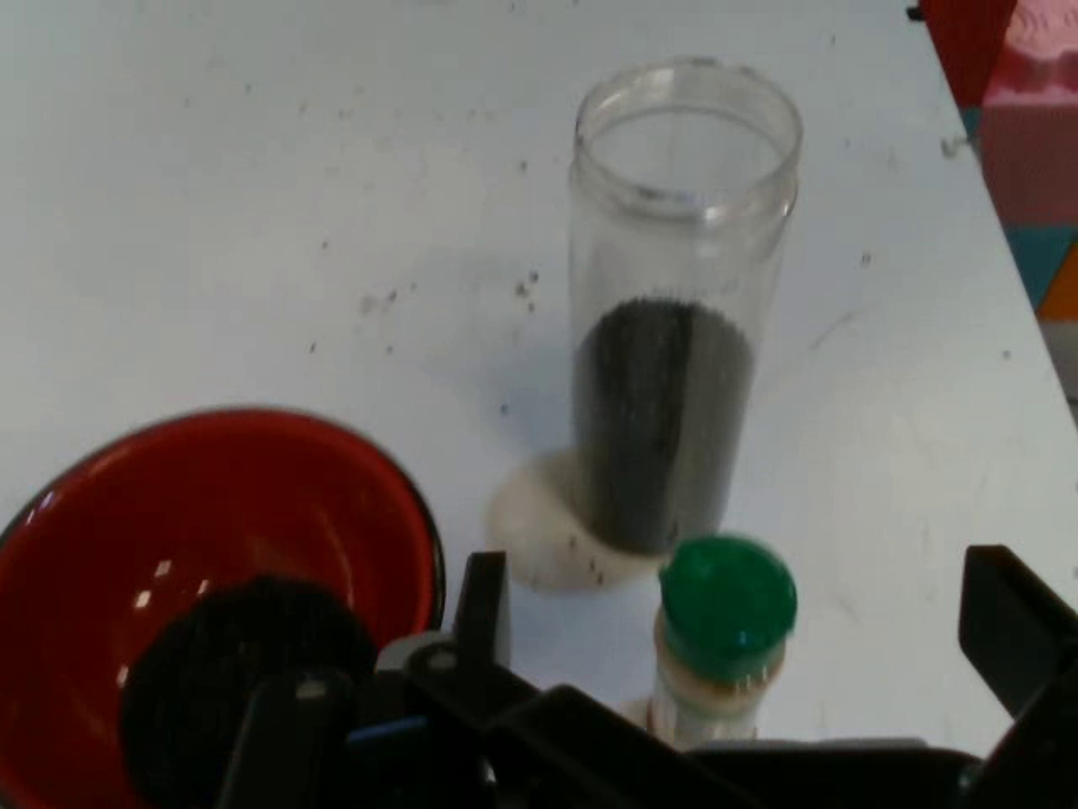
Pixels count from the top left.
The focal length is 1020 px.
In the depth comparison of the red bowl located at column 204, row 501 and the jar located at column 683, row 176, the closer one is the jar.
To fit around the jar located at column 683, row 176, the fingers should spread six centimetres.
